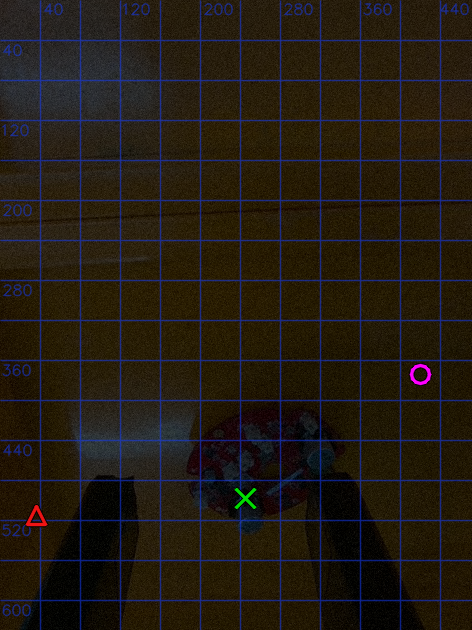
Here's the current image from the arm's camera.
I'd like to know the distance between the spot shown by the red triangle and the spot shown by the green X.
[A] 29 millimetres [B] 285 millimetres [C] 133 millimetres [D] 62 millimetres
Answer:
[C] 133 millimetres
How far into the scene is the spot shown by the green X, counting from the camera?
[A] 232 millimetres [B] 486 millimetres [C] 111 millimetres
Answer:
[A] 232 millimetres
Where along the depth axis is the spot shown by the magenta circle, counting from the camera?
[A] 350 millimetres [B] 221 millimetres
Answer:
[B] 221 millimetres
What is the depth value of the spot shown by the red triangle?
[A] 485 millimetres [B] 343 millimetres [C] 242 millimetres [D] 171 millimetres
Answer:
[C] 242 millimetres
